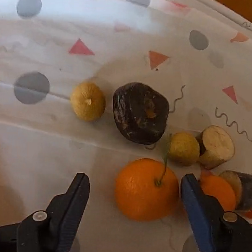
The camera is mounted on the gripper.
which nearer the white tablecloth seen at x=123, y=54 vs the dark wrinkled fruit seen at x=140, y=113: The dark wrinkled fruit.
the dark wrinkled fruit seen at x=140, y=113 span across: 1.7 inches.
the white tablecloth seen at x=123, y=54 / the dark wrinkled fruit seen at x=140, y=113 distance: 3.4 inches.
